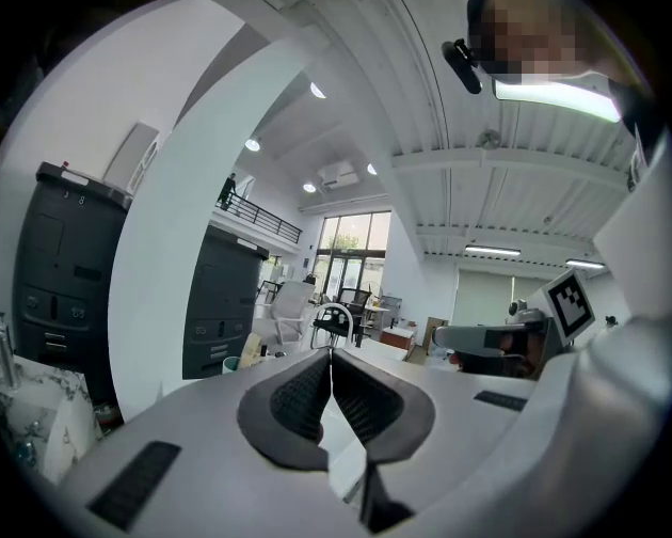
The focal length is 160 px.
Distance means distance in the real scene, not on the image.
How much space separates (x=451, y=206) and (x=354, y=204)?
406.4 cm

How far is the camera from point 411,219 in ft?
8.47

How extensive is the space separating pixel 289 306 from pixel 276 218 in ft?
18.07

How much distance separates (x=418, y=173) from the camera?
1744mm

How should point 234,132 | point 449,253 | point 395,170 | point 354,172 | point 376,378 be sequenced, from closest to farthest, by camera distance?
1. point 376,378
2. point 234,132
3. point 395,170
4. point 449,253
5. point 354,172

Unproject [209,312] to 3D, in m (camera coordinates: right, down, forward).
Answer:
(-0.571, 0.196, 0.603)

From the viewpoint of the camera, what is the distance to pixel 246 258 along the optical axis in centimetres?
78.6

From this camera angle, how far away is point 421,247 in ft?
12.61

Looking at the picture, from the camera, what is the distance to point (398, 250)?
4812 mm

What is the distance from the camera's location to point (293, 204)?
665.5 cm

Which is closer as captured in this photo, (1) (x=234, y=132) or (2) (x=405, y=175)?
(1) (x=234, y=132)

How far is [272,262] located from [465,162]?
7.17m

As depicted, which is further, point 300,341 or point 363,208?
point 363,208

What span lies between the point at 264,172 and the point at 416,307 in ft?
22.66

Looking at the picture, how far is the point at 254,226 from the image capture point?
5233mm

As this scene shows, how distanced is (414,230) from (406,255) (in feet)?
6.25

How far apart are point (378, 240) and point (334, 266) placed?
6.063 feet

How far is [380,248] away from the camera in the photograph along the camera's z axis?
5256mm

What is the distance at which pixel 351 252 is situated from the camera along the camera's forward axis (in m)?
5.75

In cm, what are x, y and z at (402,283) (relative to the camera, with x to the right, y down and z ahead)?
(197.8, 42.7, 457.8)

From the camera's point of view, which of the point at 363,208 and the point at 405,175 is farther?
the point at 363,208

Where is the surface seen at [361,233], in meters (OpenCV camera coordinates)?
(0.908, -1.297, 5.718)

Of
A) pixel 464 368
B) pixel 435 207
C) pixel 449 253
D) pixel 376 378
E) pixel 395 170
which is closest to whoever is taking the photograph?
pixel 376 378
